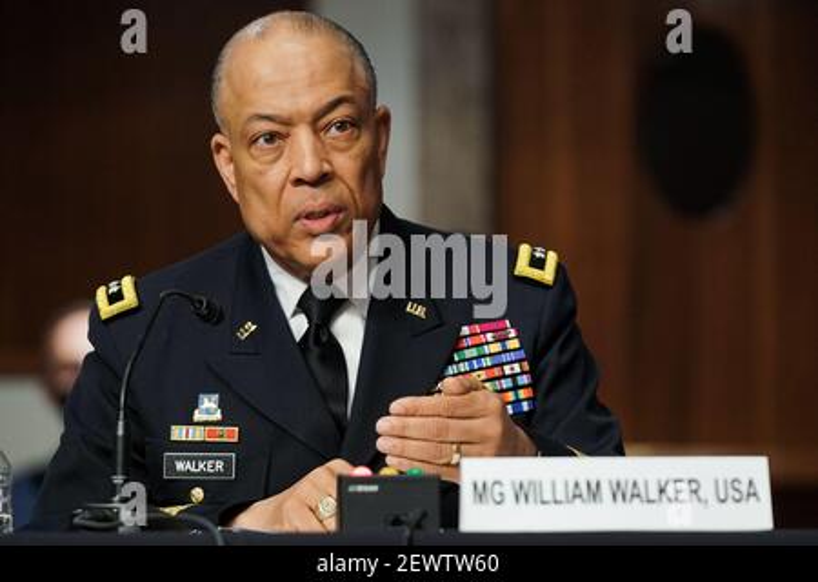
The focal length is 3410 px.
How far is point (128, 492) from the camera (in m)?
5.281
